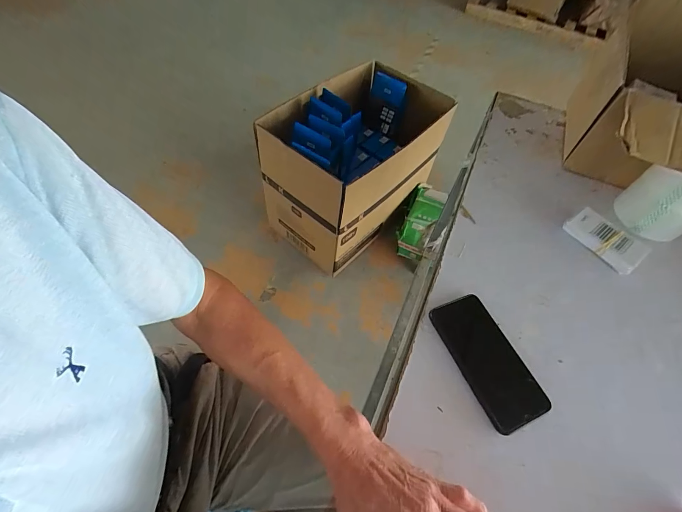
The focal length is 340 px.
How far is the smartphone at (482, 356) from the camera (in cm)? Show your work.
Edges: (450, 301), (526, 424)
Real size across the view ≈ 17.7 cm
Size in pixels = √((526 − 450)² + (424 − 301)²) = 145 px
Depth = focal length × real size / size in pixels = 340 × 17.7 / 145 = 41.5 cm
